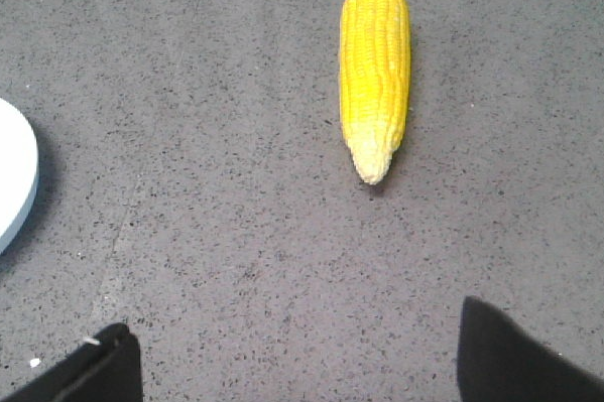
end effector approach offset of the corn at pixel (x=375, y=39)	27cm.
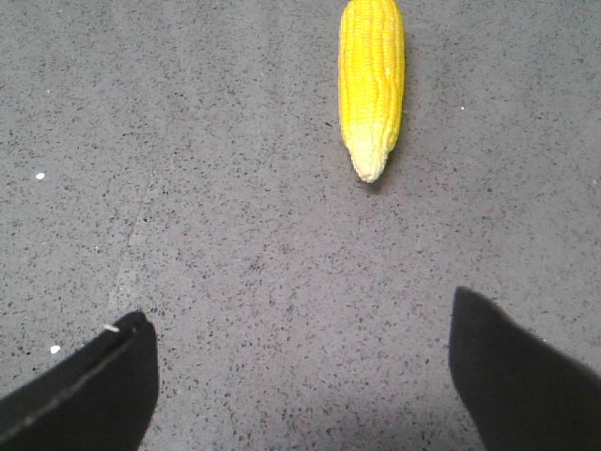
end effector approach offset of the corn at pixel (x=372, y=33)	28cm.
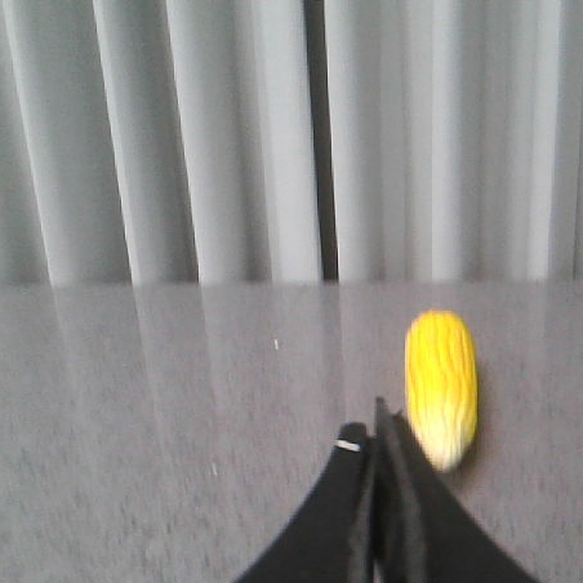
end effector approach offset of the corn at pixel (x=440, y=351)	30cm.
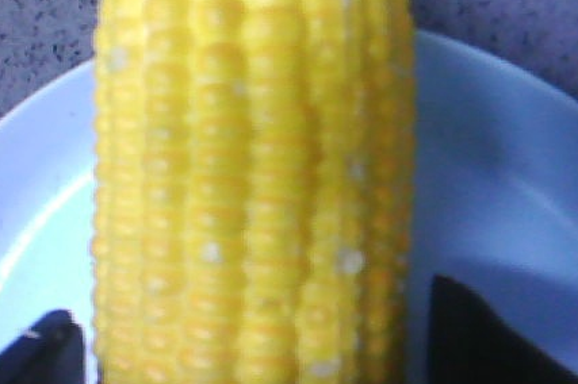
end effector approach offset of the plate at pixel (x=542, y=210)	2cm.
